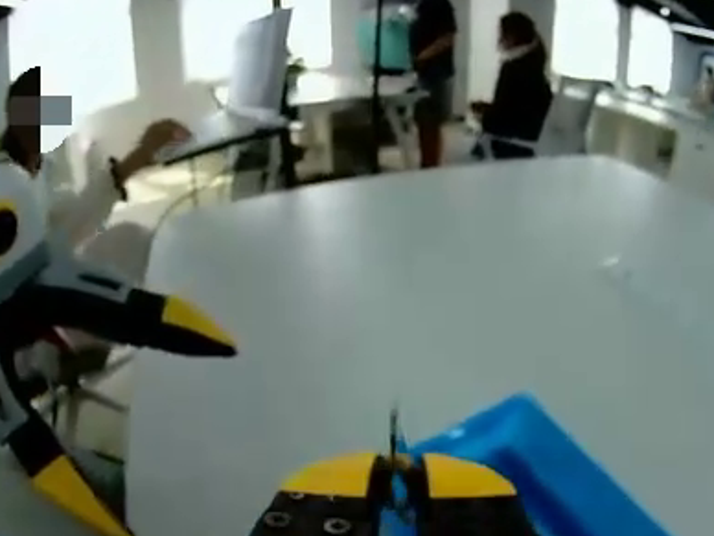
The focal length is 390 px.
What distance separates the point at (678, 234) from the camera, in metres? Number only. 0.532
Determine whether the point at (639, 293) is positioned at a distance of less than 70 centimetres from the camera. Yes.
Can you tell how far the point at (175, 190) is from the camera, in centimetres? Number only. 297.4
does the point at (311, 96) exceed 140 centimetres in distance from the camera Yes.
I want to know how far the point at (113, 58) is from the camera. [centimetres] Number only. 297.8
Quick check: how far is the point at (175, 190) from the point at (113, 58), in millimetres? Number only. 1768
